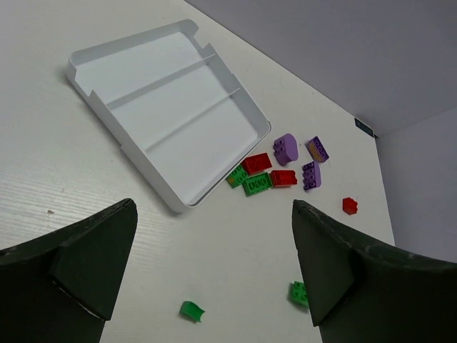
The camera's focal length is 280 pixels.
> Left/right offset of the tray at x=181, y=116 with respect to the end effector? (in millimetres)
Left by 68mm.
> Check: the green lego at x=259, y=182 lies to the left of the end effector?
No.
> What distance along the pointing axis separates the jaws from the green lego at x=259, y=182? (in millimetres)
248mm.
